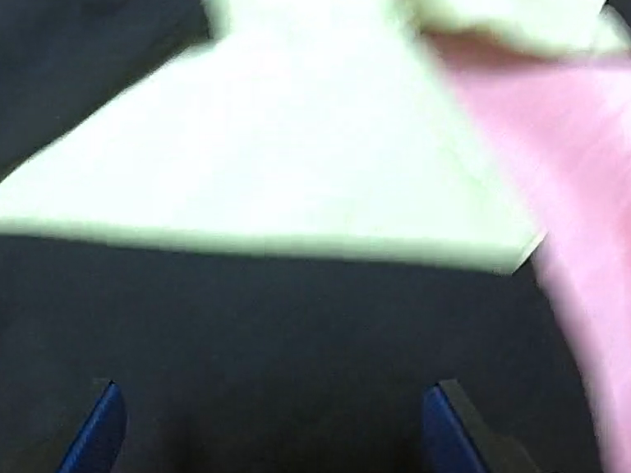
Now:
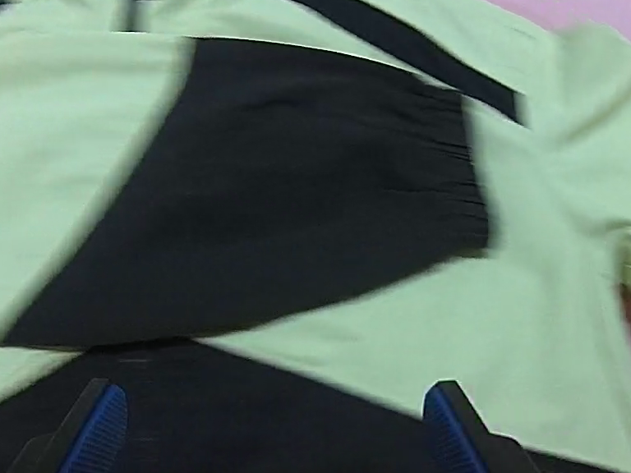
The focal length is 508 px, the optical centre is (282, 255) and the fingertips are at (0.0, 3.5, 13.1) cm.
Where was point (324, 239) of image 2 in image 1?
[38, 84]
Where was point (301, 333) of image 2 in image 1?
[24, 185]
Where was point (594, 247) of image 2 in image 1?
out of view
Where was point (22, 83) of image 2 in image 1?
out of view
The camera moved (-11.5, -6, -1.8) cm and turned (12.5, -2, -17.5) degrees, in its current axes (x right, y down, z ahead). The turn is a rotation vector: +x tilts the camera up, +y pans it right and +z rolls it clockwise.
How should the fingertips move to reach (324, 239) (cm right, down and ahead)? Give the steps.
Match in image 1: (38, 84)
Lens distortion: too large to triangulate
Estimated depth ≈ 26.6 cm
Right of the camera = (x - centre x) × depth / focal length = (324 - 282) × 26.6 / 508 = 2.2 cm
Down from the camera = (y - centre y) × depth / focal length = (239 - 255) × 26.6 / 508 = -0.8 cm
Offset = (right, down, depth) - fingertips = (2.2, -0.8, 26.6) - (0.0, 3.5, 13.1) = (2.2, -4.3, 13.5) cm
Would the fingertips close on that exact spot? no
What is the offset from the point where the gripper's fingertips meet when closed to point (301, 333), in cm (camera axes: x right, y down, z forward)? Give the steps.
Match in image 1: (24, 185)
Lens distortion: too large to triangulate
Estimated depth ≈ 24.7 cm
Right of the camera = (x - centre x) × depth / focal length = (301 - 282) × 24.7 / 508 = 0.9 cm
Down from the camera = (y - centre y) × depth / focal length = (333 - 255) × 24.7 / 508 = 3.8 cm
Offset = (right, down, depth) - fingertips = (0.9, 3.8, 24.7) - (0.0, 3.5, 13.1) = (0.9, 0.3, 11.6) cm
Would the fingertips close on that exact spot? no
